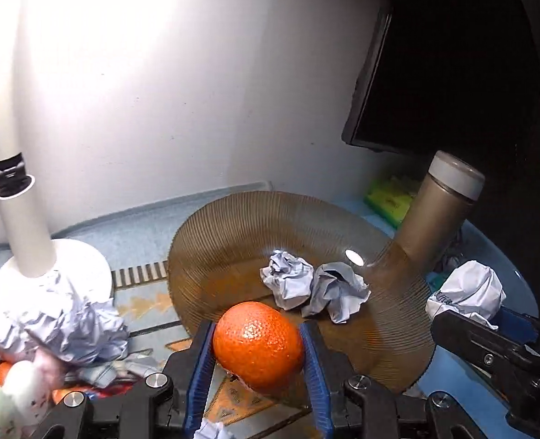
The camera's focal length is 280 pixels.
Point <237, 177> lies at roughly 402 millimeters from the camera.
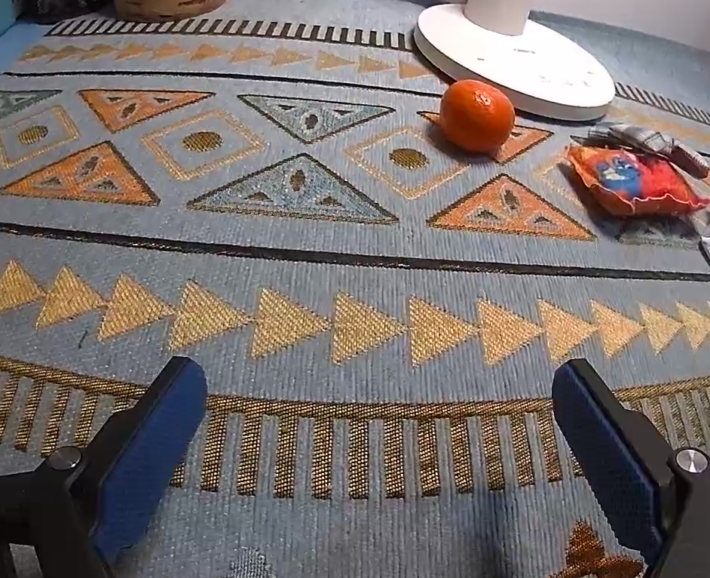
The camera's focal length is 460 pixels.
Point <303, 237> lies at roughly 179 millimeters from the camera.
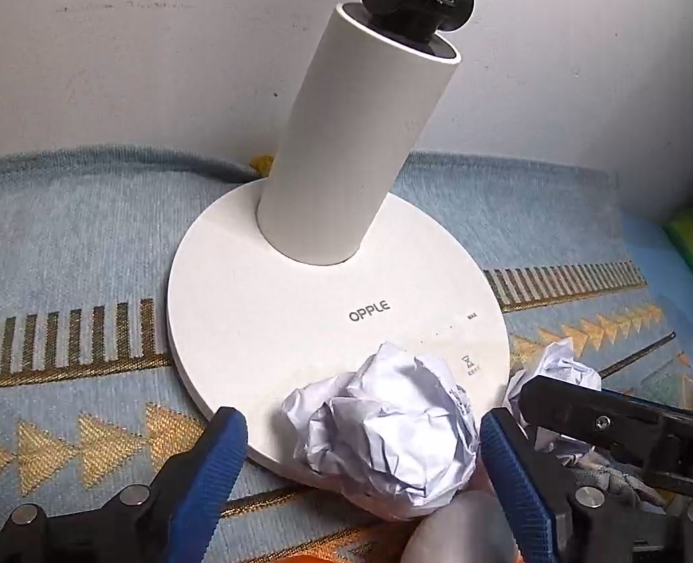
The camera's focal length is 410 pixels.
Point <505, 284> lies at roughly 243 millimeters from the camera.
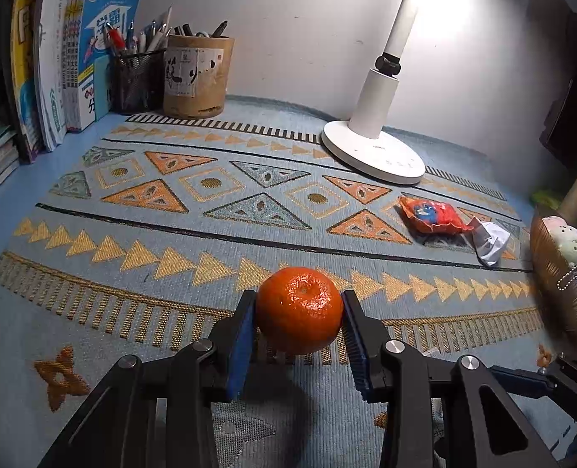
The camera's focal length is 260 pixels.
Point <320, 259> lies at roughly 189 millimeters from the camera.
